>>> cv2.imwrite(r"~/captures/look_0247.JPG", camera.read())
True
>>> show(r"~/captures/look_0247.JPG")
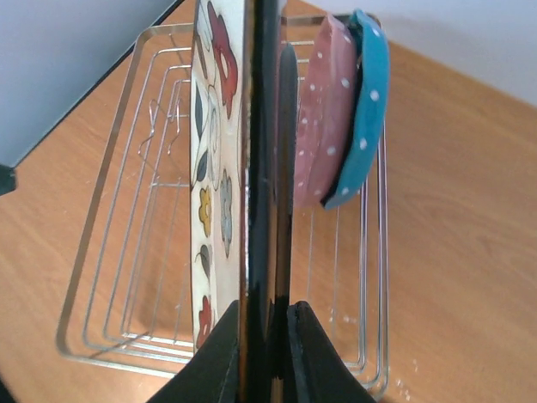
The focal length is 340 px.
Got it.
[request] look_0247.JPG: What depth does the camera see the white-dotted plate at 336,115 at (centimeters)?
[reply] The depth is 26.8 cm.
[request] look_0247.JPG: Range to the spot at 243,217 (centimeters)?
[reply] The depth is 7.5 cm.
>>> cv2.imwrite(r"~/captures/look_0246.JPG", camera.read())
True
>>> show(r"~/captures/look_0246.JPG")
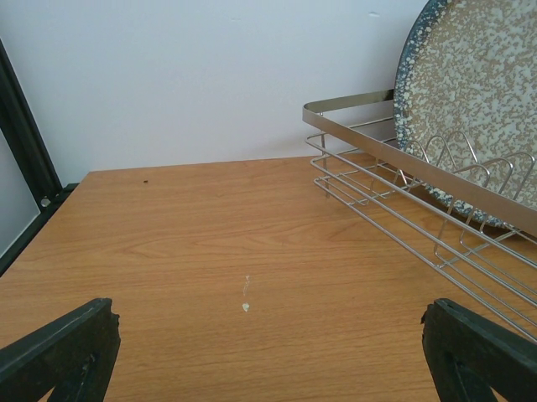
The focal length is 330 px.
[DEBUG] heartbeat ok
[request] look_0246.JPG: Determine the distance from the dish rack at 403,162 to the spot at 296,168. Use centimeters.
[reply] Roughly 24.6 cm in a straight line.
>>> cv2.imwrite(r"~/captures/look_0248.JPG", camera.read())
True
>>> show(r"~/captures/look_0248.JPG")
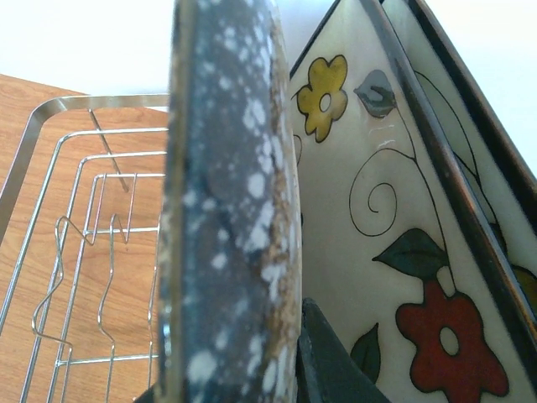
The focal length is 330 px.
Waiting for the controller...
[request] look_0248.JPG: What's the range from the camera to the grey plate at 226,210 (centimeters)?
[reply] Approximately 5.2 cm.
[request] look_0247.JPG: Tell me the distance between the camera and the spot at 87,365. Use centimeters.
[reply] 41.8 cm, roughly.
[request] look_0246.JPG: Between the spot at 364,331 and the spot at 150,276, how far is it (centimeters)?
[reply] The distance is about 18.6 cm.
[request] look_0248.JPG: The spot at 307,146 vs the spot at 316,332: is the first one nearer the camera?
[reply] no
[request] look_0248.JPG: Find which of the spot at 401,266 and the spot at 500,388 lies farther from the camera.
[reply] That would be the spot at 401,266.
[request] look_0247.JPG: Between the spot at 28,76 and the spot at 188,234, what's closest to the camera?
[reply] I'd say the spot at 188,234.
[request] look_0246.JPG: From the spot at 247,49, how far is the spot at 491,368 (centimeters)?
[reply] 42.9 cm
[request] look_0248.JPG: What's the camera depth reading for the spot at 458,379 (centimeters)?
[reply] Depth: 9.8 cm.
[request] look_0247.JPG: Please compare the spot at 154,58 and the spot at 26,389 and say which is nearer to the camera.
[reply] Should be the spot at 26,389.
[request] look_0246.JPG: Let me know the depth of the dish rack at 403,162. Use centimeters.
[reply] About 23.3 cm.
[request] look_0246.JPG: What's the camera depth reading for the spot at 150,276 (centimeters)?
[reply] 29.3 cm from the camera.
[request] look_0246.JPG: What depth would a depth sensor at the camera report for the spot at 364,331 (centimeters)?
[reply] Its depth is about 23.7 cm.
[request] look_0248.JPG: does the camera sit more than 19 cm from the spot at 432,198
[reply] no
